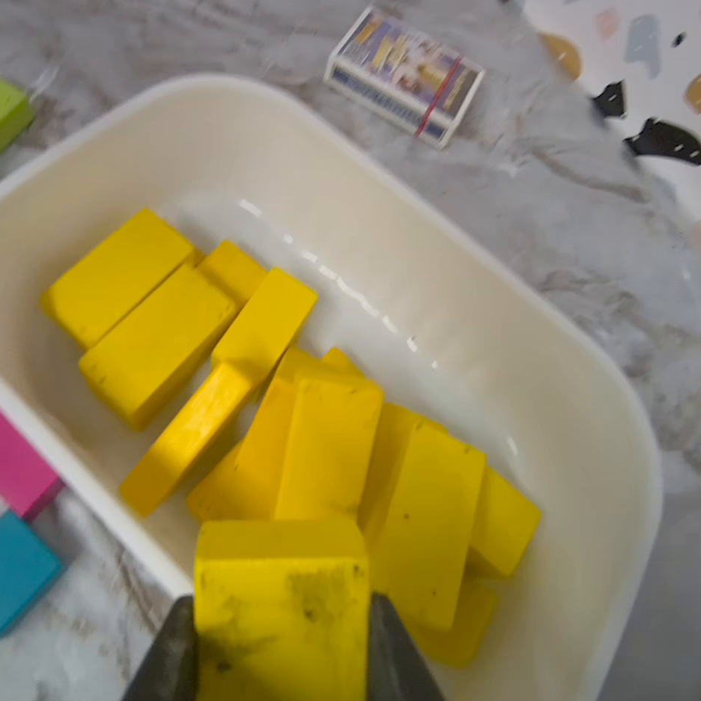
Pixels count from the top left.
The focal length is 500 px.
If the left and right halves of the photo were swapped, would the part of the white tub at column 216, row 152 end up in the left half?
no
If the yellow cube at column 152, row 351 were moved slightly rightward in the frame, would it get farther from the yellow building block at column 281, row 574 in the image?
no
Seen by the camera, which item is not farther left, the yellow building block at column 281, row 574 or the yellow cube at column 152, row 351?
the yellow building block
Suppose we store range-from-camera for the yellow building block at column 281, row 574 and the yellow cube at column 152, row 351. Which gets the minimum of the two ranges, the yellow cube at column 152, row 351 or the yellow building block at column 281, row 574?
the yellow building block
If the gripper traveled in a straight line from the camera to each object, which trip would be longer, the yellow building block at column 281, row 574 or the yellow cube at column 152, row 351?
the yellow cube
